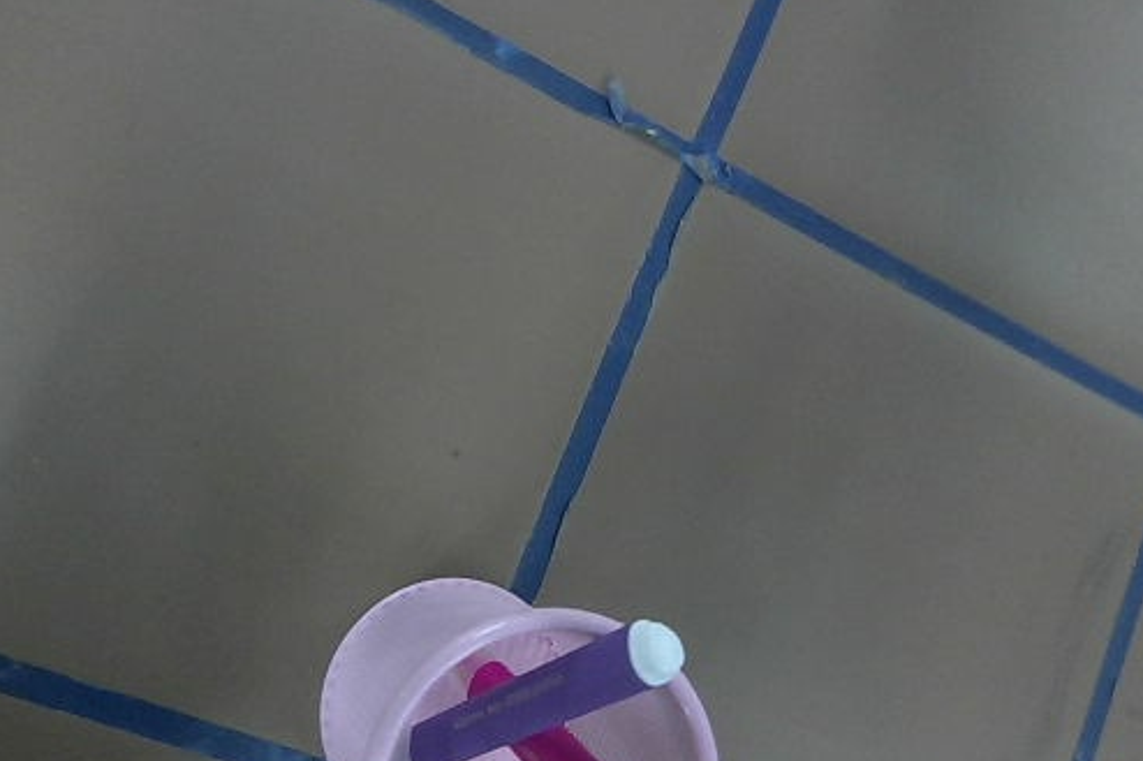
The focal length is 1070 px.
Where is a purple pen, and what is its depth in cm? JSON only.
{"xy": [637, 660], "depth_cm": 24.4}
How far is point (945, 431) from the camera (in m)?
0.41
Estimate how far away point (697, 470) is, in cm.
37.6
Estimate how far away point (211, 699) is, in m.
0.33
